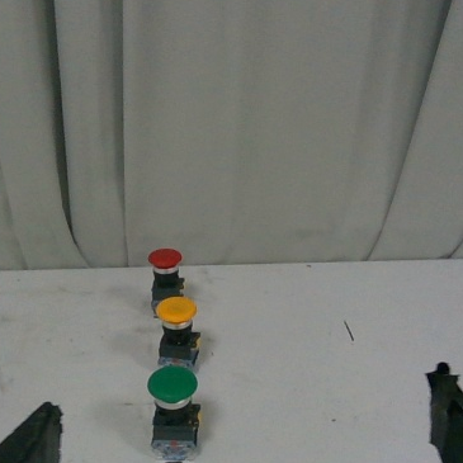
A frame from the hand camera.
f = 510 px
[request] Say whether the arm needs to shift left or right to align with the yellow button at 176,310.
[reply] Left.
[request] Tell me the sideways distance I'd have to cover to line up with the green button at 171,383. Round it.
[reply] 2 centimetres to the left.
[request] Moving forward 43 centimetres along where it's aimed, does the hand stay short of the yellow button at 176,310?
[reply] No.
[request] Ignoring left-right and up-down, how far ahead of the fingers along the tool axis is the green button at 171,383? Round it.
[reply] 22 centimetres.
